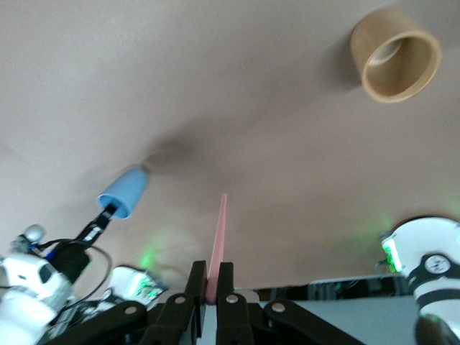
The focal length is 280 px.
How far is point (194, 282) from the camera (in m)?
0.134
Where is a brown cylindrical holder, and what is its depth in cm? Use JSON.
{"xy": [397, 55], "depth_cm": 40.4}
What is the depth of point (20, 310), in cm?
47.9
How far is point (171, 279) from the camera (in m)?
1.118
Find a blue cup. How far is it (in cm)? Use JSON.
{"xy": [123, 193], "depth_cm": 56.3}
